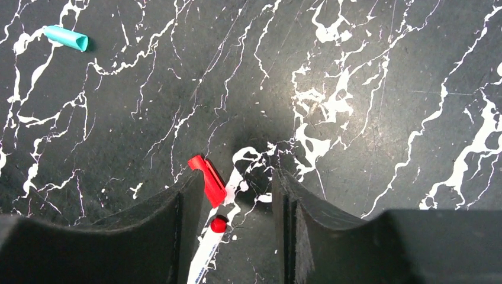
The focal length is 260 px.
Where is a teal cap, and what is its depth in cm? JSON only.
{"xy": [66, 37], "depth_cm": 20.1}
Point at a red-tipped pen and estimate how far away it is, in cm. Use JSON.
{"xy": [204, 260], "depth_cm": 20.3}
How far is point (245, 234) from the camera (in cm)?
20.4
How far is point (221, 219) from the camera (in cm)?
20.3
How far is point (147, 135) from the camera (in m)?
0.21
